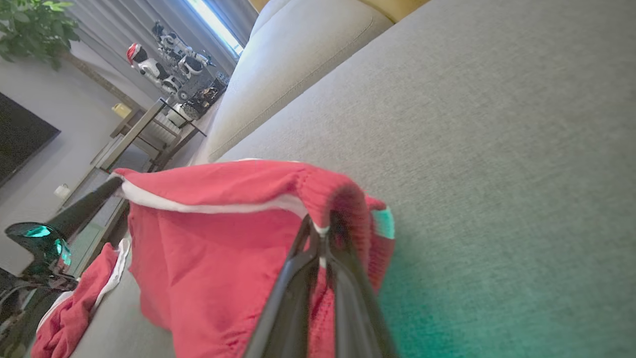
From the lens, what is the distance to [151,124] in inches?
116.78

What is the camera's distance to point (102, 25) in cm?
308.8

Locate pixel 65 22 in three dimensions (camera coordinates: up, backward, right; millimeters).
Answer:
(1571, -2460, -2527)

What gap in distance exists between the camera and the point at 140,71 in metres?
3.203

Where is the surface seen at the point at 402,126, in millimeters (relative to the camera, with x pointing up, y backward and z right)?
(38, -183, 61)

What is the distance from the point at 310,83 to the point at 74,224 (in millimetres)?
460

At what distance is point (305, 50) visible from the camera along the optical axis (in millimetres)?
581

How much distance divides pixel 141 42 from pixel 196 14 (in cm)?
81.8

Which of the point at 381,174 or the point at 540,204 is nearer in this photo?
the point at 540,204

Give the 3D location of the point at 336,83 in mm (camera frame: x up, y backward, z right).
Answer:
(113, -306, 22)

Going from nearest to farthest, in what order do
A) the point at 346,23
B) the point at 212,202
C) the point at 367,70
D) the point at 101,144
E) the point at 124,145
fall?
the point at 212,202, the point at 367,70, the point at 346,23, the point at 124,145, the point at 101,144

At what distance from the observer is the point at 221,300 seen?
0.523 feet

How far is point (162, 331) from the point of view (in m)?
0.217

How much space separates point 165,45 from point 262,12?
1.608 m

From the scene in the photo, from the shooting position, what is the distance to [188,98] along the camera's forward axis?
3.120 metres

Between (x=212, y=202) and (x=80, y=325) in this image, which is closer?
(x=212, y=202)

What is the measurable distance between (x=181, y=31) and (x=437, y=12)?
12.704ft

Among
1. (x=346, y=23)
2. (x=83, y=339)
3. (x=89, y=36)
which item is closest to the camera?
(x=83, y=339)

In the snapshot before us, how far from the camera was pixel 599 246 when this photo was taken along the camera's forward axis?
0.282ft

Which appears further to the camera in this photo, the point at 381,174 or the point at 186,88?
the point at 186,88

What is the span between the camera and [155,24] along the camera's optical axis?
117.32 inches

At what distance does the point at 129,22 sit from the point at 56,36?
861mm

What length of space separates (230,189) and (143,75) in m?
4.236
